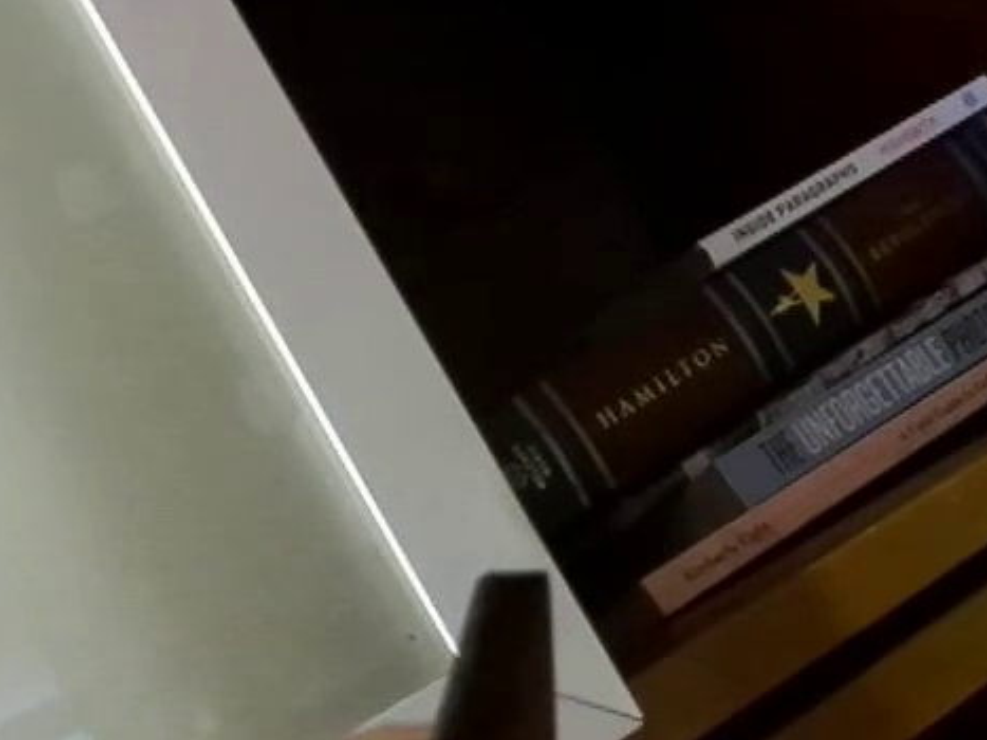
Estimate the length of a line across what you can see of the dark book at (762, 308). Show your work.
Actual span ~ 4.3 cm
Edges: (731, 262), (805, 370)
Span in the image = sqrt((805 - 731)**2 + (370 - 262)**2) = 131 px
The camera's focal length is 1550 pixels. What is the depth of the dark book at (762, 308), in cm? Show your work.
Depth = focal length * actual span / span in the image = 1550 * 4.3 / 131 = 50.9 cm
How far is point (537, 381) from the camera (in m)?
0.463
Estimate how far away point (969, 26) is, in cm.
58.3
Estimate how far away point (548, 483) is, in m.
0.456
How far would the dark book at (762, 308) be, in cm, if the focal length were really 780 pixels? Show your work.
Depth = focal length * actual span / span in the image = 780 * 4.3 / 131 = 25.6 cm
